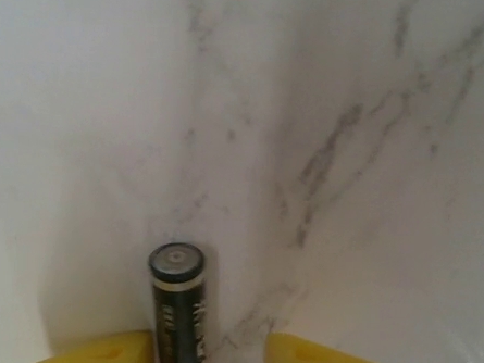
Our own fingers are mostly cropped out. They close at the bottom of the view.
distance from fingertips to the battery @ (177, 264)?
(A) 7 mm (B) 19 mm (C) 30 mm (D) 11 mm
(C)
